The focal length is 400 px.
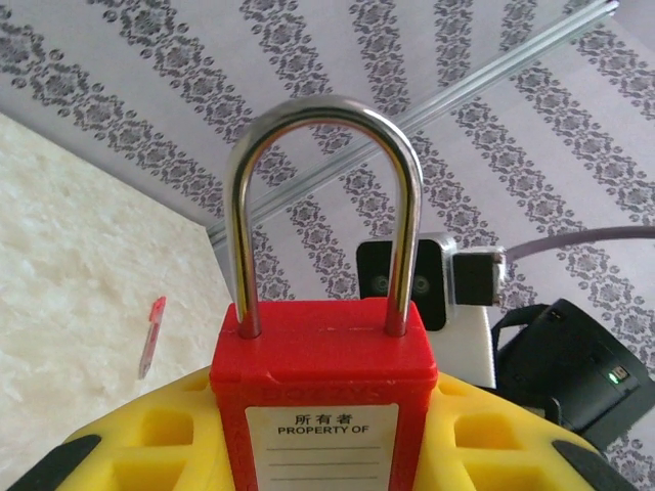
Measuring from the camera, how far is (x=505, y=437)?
2.57 inches

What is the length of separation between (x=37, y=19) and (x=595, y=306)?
2.862ft

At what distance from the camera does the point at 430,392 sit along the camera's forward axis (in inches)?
2.77

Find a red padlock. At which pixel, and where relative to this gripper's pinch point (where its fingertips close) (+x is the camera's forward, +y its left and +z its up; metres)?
[319, 409], offset (-0.021, 0.001, 0.005)

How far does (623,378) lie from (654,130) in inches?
28.92

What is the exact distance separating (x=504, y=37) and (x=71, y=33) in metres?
0.734

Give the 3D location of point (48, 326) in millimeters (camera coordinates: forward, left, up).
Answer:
(376, 257, -74)

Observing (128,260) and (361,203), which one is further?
(361,203)

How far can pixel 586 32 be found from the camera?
80.1 cm

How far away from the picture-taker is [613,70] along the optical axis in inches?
30.22

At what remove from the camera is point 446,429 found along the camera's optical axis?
0.219 ft

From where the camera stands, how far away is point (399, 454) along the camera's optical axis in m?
0.060

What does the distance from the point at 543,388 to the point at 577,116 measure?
74.2cm

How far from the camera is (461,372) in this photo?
18.4 centimetres

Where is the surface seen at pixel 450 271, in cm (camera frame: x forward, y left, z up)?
(17.7, -5.7, -1.0)

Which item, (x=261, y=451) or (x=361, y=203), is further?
(x=361, y=203)

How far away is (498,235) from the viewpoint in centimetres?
75.1

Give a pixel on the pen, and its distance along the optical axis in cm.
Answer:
[151, 336], 50.7 cm

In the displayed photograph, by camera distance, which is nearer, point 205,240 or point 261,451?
point 261,451
